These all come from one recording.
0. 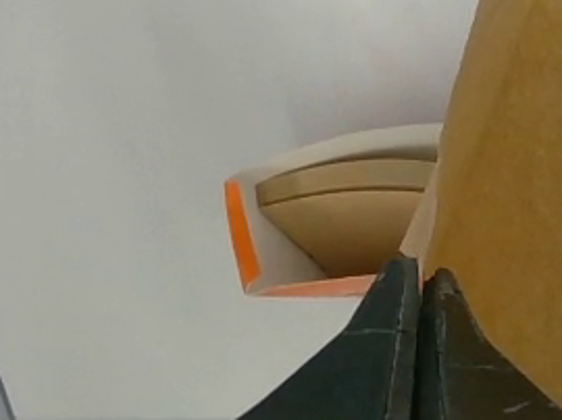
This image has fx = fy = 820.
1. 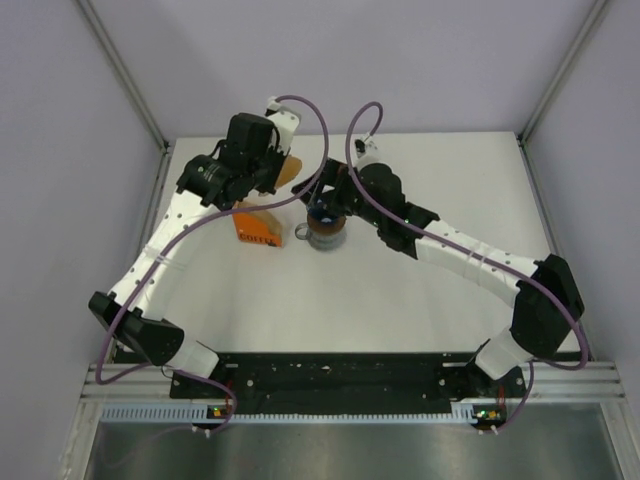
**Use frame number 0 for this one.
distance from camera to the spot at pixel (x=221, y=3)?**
51 centimeters.

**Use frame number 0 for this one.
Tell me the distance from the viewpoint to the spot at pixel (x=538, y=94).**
15 centimeters.

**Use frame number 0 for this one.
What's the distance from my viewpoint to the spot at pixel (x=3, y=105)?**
58 centimeters.

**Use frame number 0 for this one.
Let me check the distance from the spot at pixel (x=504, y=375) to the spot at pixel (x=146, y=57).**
47 centimeters.

